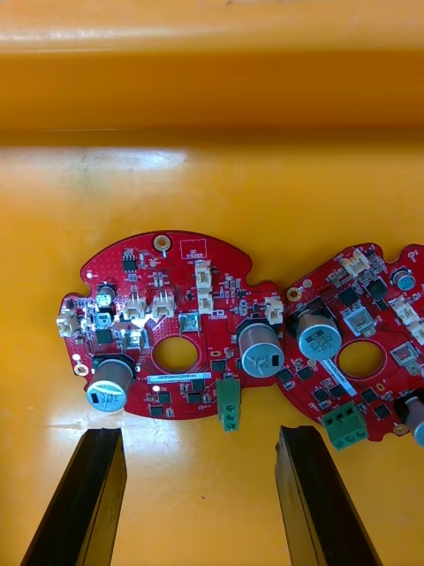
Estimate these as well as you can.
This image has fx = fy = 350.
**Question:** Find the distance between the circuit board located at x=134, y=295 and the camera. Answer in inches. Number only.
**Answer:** 5.3

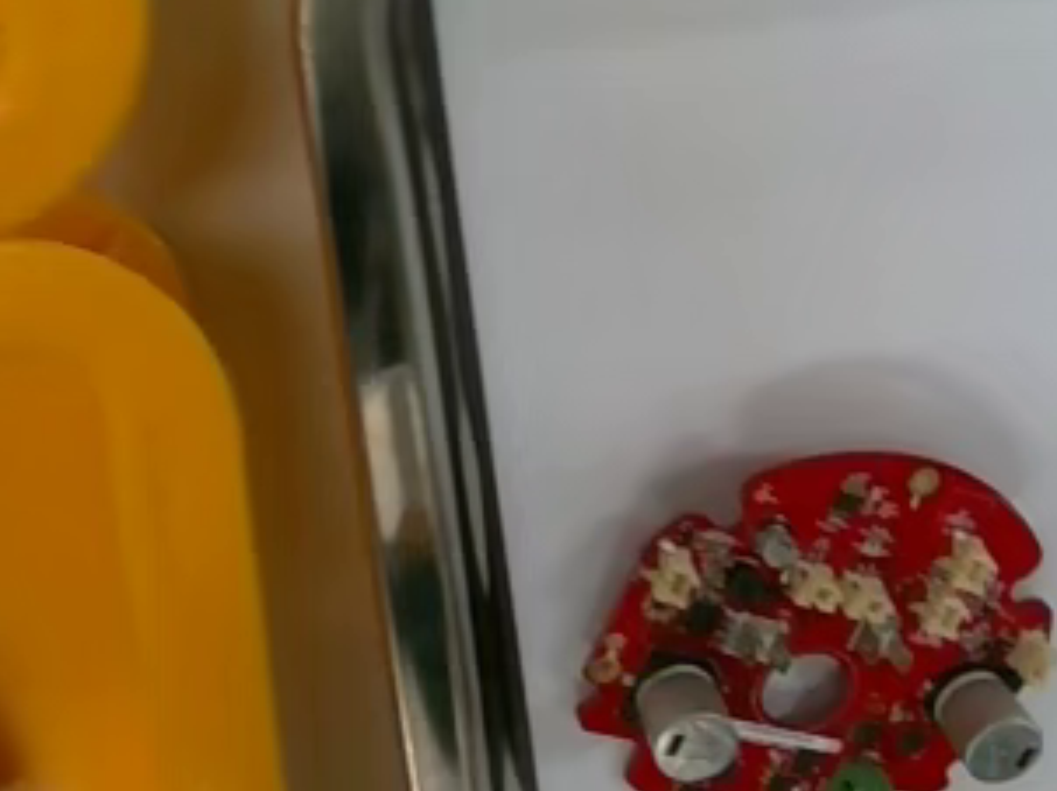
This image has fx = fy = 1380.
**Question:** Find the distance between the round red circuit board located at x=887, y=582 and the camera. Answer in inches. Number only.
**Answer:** 10.3

